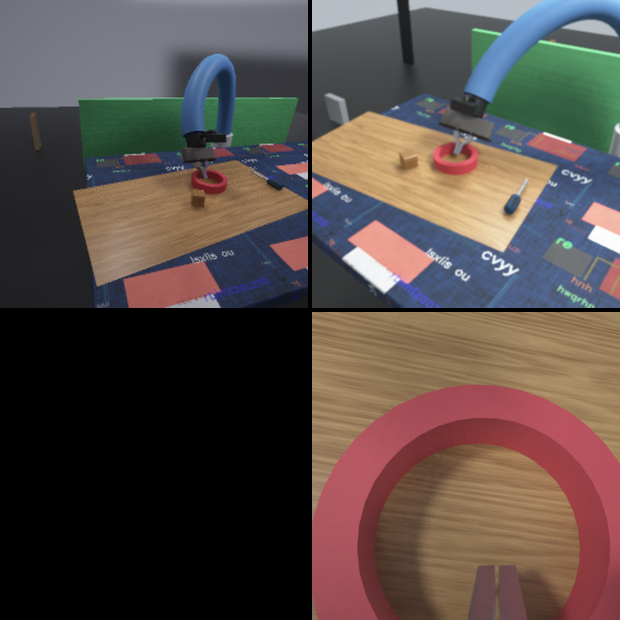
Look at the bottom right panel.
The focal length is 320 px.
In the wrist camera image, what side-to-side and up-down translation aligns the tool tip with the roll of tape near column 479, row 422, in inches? 0.2 to the left, 1.8 up
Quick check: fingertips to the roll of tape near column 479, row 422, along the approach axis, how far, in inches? 1.0
